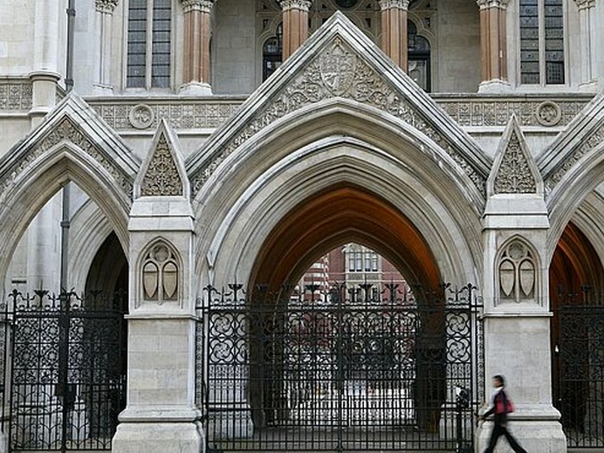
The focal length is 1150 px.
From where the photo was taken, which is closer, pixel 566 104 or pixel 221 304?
pixel 221 304

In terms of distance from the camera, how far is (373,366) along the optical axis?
19.2 metres

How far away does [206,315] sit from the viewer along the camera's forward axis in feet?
64.1

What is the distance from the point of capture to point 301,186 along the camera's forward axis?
22811 mm

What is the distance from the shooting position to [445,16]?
2700cm

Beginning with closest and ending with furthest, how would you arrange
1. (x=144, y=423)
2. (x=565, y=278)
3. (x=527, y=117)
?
(x=144, y=423), (x=527, y=117), (x=565, y=278)

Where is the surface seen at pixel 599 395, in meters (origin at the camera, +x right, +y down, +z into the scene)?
(6.14, 3.50, 23.59)

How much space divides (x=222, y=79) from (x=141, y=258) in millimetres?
9168

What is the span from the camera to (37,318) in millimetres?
19515

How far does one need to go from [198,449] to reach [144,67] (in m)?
10.6

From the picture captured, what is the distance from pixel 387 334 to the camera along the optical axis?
1920 cm

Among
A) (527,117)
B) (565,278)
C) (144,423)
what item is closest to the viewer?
(144,423)

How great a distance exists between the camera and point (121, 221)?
63.5 ft

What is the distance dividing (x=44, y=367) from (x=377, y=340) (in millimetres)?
5626

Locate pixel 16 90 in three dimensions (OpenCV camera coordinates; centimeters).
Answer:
(-588, -280, 2395)

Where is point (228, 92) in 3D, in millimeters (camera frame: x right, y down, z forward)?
(-1714, -3108, 26871)

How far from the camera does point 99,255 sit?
26.1 m

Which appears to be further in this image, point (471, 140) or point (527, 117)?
point (527, 117)

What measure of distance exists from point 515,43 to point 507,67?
661 millimetres

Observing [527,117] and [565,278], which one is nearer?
[527,117]

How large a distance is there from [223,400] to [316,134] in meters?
5.71

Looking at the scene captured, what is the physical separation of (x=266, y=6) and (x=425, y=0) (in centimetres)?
376

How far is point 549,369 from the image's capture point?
59.5ft
